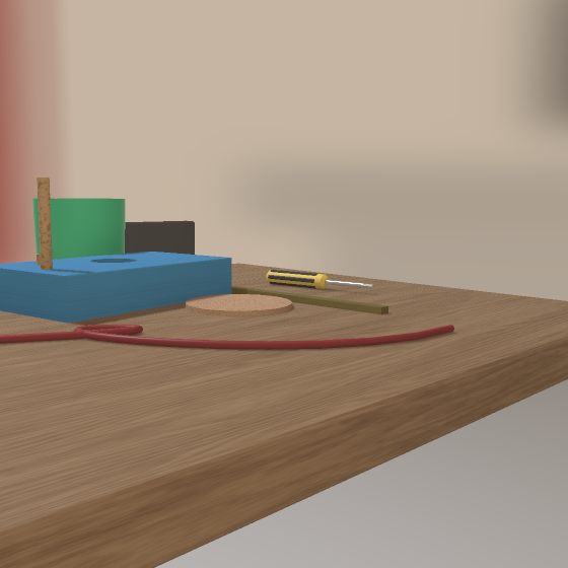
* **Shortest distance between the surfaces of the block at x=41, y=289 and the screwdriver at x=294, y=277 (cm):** 7 centimeters
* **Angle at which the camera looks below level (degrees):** 7°
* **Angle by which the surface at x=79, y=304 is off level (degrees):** 90°
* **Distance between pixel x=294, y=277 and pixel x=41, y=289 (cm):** 26 centimeters
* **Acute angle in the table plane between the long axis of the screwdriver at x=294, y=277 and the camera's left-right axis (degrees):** 35°
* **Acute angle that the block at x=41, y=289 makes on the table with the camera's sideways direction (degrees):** 55°
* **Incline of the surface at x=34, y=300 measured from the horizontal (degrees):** 90°
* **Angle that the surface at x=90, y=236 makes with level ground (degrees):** 88°
